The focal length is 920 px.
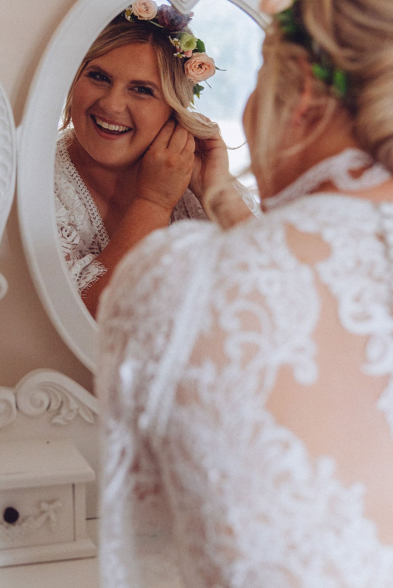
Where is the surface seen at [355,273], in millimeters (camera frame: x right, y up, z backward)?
(155, 20, -891)

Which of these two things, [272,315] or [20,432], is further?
[20,432]

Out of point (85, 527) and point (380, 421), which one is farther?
point (85, 527)

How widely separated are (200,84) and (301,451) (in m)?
0.97

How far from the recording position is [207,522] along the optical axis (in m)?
0.90

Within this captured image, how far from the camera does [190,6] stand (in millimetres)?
1677

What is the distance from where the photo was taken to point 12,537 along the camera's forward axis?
1562 millimetres

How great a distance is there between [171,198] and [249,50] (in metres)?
0.33

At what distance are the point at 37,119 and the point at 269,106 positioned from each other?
69cm

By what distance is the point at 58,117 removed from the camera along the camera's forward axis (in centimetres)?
164

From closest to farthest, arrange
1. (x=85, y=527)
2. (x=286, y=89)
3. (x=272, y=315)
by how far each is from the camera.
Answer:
(x=272, y=315)
(x=286, y=89)
(x=85, y=527)

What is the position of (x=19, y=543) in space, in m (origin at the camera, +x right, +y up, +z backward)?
(-0.30, -0.42, -1.57)

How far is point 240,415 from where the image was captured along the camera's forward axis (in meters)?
0.87

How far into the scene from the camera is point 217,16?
5.60 feet

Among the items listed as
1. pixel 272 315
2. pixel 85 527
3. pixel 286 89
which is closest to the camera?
pixel 272 315

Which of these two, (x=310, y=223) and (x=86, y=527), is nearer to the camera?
(x=310, y=223)

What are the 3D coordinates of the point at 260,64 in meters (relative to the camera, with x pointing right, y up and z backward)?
(0.12, 0.43, -1.69)

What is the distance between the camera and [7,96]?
165cm

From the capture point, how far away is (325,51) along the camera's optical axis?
3.28ft

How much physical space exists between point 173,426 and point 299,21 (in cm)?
49

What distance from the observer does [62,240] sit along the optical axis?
65.7 inches

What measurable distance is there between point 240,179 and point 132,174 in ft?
0.66

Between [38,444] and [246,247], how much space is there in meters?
0.92
